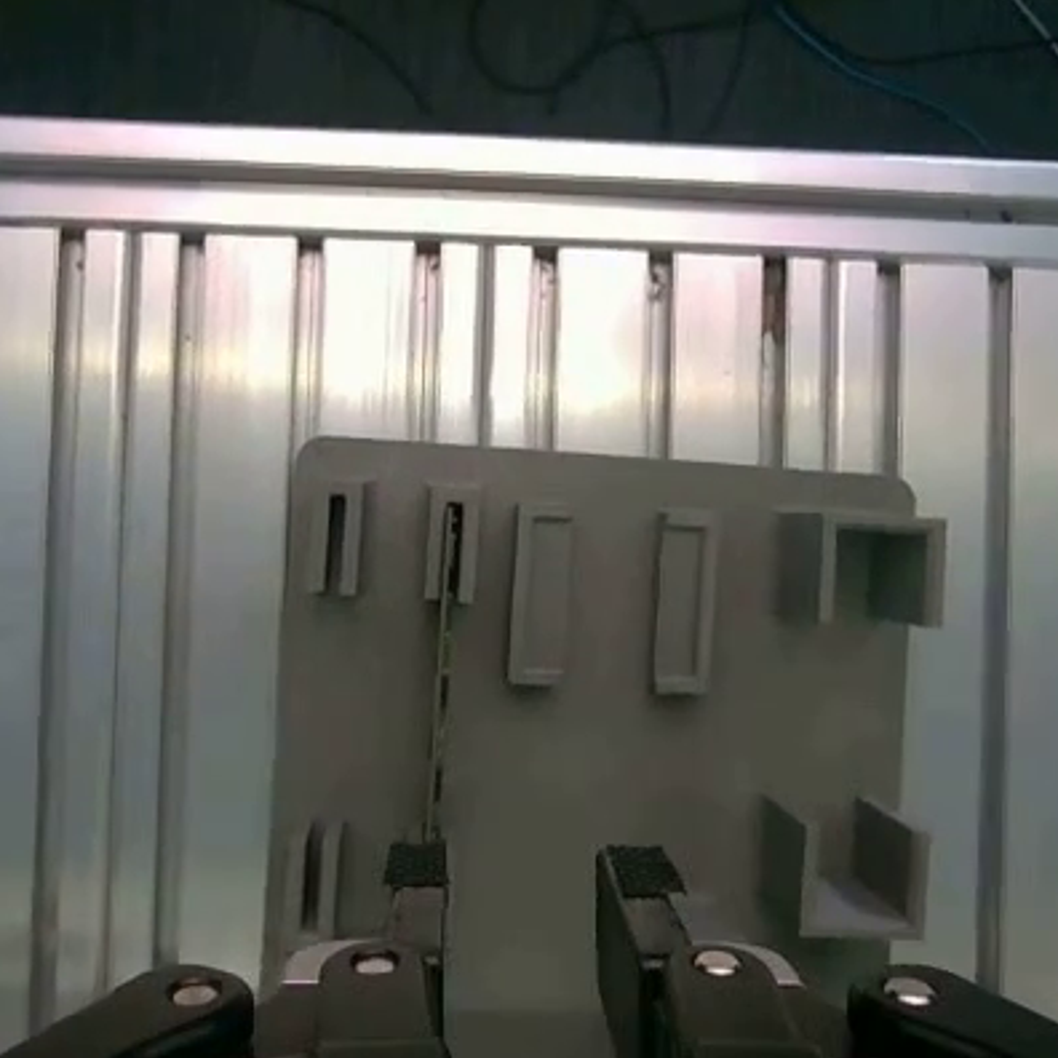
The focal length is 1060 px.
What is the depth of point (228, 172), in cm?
36.0
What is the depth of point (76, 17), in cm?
117.3
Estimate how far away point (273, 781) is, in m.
0.345
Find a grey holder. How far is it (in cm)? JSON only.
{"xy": [864, 899], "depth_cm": 32.5}
